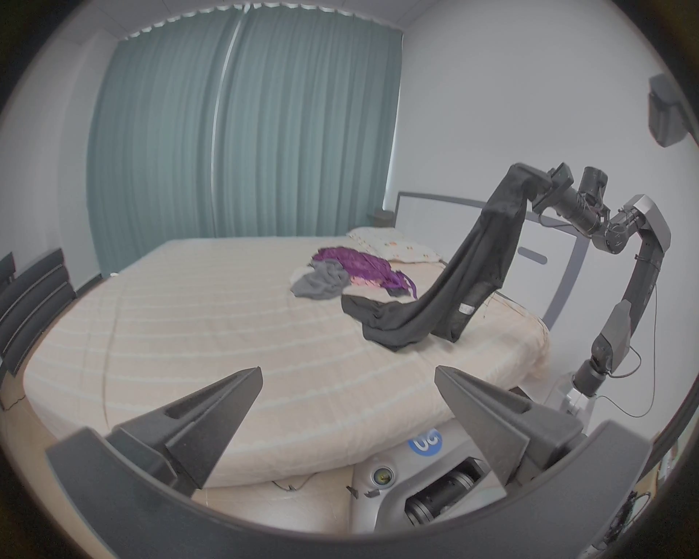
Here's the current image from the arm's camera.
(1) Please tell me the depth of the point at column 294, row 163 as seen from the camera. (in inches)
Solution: Approx. 58.6 inches.
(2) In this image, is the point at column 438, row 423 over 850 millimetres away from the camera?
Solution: No.
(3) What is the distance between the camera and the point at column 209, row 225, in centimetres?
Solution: Approx. 145.2 centimetres.
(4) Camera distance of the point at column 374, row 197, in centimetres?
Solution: Approx. 192.1 centimetres.
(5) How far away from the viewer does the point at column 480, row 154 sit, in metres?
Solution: Approx. 0.827 metres.
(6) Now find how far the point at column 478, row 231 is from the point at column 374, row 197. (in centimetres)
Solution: Approx. 180.6 centimetres.
